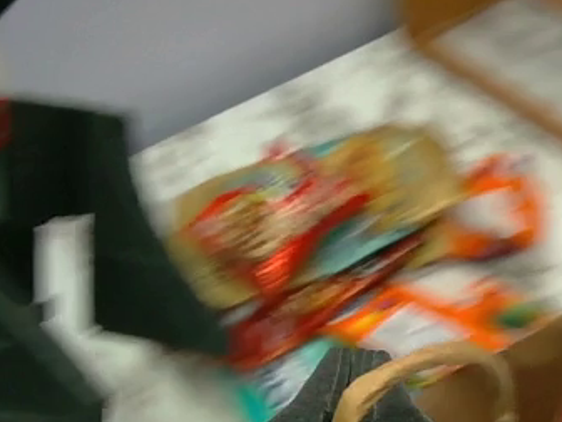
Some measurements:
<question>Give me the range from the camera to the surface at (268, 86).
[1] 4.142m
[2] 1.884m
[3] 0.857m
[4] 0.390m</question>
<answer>[3]</answer>
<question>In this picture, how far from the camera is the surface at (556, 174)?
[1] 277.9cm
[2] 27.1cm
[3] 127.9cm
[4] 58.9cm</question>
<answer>[4]</answer>
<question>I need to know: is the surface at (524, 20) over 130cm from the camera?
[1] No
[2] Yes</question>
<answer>[1]</answer>
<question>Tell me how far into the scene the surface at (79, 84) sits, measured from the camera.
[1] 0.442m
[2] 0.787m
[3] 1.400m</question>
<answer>[2]</answer>
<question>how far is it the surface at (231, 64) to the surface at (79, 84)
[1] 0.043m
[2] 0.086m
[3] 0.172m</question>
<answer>[3]</answer>
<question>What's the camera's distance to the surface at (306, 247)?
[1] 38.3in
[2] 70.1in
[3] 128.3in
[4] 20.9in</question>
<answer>[4]</answer>
